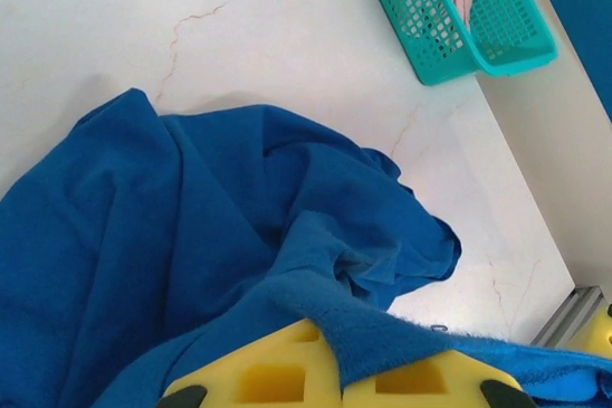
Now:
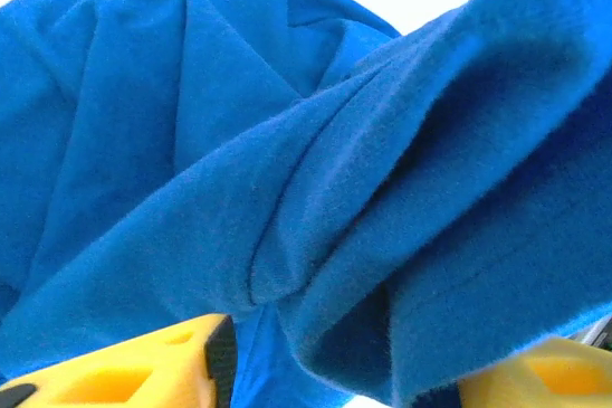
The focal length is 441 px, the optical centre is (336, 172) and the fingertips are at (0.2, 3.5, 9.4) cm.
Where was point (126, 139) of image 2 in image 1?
[135, 286]
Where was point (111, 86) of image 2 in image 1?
[125, 245]
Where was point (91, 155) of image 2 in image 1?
[108, 302]
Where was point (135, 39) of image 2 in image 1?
[144, 202]
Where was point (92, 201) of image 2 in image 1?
[108, 339]
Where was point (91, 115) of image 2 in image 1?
[109, 271]
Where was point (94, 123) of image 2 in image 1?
[112, 277]
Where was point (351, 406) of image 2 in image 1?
out of view
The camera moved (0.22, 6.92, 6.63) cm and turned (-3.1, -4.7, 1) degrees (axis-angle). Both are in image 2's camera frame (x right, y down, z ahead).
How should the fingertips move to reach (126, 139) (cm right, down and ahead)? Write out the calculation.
Same point in image 1: (135, 286)
Lens distortion: small
Without the rotation = (135, 286) rotated by (3.1, 4.7, -1) degrees = (181, 261)
Parallax in y = 261 - 139 = 122 px
Pixels from centre = 261 - 172 = 89 px
Depth = (focal length * move down - pixels from centre * move ahead) / parallax = (441 * 6.92 - 89 * 6.63) / 122 = (3051.72 - 590.07) / 122 = 2461.65 / 122 = 20.2 cm
Right of the camera = (x - centre x) * depth / focal length = (126 - 336) * 20.2 / 441 = -9.6 cm
Down from the camera = (y - centre y) * depth / focal length = (139 - 172) * 20.2 / 441 = -1.5 cm
Offset = (right, down, depth) - fingertips = (-9.6, -1.5, 20.2) - (0.2, 3.5, 9.4) = (-9.8, -5.0, 10.8) cm
Would the fingertips close on that exact spot? no
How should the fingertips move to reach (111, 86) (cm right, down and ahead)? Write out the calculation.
Same point in image 1: (125, 245)
Lens distortion: small
Without the rotation = (125, 245) rotated by (3.1, 4.7, -1) degrees = (170, 222)
Parallax in y = 222 - 86 = 136 px
Pixels from centre = 222 - 172 = 50 px
Depth = (focal length * move down - pixels from centre * move ahead) / parallax = (441 * 6.92 - 50 * 6.63) / 136 = (3051.72 - 331.5) / 136 = 2720.22 / 136 = 20.0 cm
Right of the camera = (x - centre x) * depth / focal length = (111 - 336) * 20.0 / 441 = -10.2 cm
Down from the camera = (y - centre y) * depth / focal length = (86 - 172) * 20.0 / 441 = -3.9 cm
Offset = (right, down, depth) - fingertips = (-10.2, -3.9, 20.0) - (0.2, 3.5, 9.4) = (-10.4, -7.4, 10.6) cm
Would the fingertips close on that exact spot? no
